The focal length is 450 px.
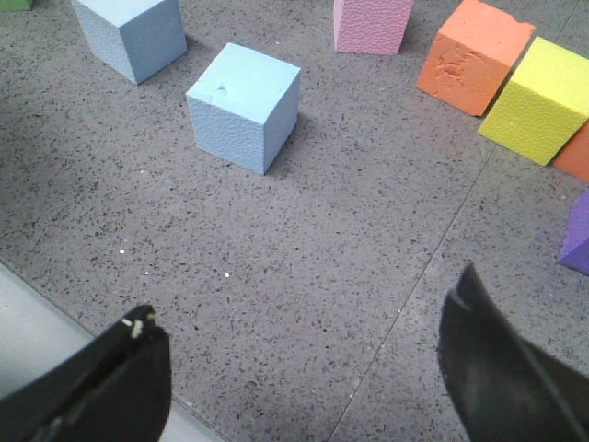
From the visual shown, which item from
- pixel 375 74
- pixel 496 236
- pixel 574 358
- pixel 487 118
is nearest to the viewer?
pixel 574 358

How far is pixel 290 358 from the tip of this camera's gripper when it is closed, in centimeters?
17.3

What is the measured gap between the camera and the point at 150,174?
13.52 inches

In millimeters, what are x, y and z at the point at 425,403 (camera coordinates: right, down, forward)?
(79, 114, 270)

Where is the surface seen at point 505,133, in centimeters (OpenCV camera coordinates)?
(17.2, -6.1, 36.7)

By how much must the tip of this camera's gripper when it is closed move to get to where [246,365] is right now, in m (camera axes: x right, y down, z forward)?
(-0.030, 0.062, 0.159)

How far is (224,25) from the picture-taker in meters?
0.437

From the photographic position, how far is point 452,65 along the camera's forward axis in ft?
1.213

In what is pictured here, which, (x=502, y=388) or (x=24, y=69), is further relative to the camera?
(x=24, y=69)

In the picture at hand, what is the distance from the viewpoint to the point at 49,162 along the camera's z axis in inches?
13.53

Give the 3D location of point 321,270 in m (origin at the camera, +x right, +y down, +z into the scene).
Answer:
(0.021, 0.041, 0.311)

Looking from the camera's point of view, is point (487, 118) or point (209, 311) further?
point (487, 118)

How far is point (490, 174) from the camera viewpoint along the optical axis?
36.2 cm

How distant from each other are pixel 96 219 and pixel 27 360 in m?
0.098

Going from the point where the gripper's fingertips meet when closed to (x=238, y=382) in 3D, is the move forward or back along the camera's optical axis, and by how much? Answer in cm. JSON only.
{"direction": "forward", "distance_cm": 15.4}

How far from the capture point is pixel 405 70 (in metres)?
0.418

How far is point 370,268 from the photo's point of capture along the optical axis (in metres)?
0.314

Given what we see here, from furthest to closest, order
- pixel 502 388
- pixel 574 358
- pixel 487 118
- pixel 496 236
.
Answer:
1. pixel 487 118
2. pixel 496 236
3. pixel 574 358
4. pixel 502 388

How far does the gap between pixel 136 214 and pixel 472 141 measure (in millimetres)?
273

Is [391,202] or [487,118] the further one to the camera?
[487,118]

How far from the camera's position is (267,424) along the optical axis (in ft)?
0.853

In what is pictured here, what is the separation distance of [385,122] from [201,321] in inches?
8.68

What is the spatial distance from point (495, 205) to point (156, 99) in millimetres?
285

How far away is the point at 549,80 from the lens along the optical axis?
335mm

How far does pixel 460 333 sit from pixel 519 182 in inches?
11.77

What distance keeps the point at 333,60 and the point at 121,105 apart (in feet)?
0.630

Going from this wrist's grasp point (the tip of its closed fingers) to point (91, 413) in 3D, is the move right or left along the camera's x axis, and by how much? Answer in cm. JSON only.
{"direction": "left", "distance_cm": 3.7}
